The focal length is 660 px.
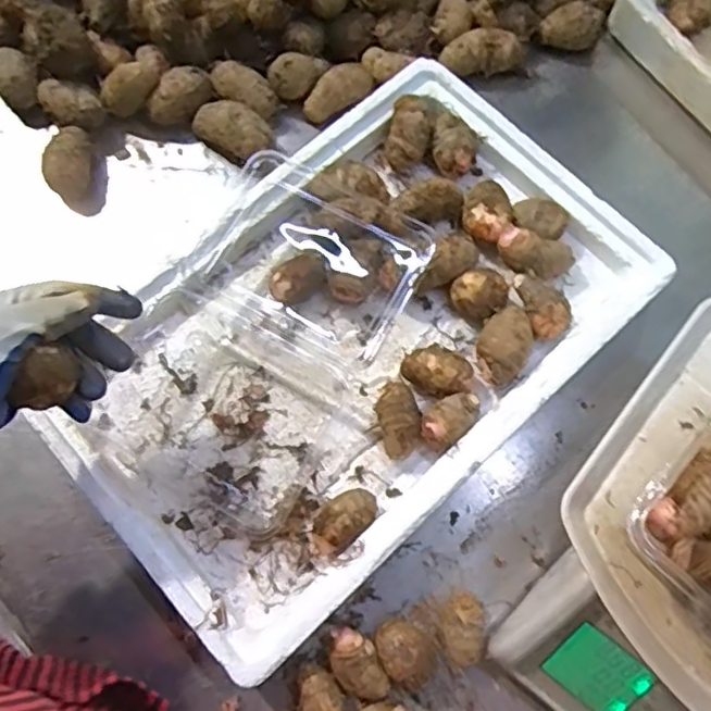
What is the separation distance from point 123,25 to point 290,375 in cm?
39.8

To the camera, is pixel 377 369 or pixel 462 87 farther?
pixel 462 87

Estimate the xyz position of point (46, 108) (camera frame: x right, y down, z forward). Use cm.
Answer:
(-31.1, -24.9, 66.9)

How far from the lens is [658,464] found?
430 mm

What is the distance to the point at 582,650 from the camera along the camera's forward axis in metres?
0.45

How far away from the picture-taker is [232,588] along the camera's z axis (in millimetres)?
506

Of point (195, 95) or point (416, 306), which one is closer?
point (416, 306)

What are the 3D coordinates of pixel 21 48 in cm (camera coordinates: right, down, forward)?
(-32.6, -30.0, 64.9)

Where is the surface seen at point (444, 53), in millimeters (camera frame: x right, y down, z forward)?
(85, -290, 640)

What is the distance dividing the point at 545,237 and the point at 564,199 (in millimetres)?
42

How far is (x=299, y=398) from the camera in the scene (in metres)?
0.55

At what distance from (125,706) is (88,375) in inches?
8.68

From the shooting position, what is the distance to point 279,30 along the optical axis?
0.64 m

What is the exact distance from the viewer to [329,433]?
21.22 inches

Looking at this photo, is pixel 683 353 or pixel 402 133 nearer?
pixel 683 353

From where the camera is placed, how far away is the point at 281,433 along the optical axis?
541 mm

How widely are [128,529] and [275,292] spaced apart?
21.5 centimetres

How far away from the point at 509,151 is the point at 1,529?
1.775 feet

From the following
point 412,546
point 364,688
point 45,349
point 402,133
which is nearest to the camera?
point 45,349

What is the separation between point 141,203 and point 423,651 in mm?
472

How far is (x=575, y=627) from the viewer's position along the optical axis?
447 mm

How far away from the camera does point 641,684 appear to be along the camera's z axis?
1.447 feet

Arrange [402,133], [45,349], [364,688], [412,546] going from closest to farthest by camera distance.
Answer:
[45,349] → [364,688] → [412,546] → [402,133]
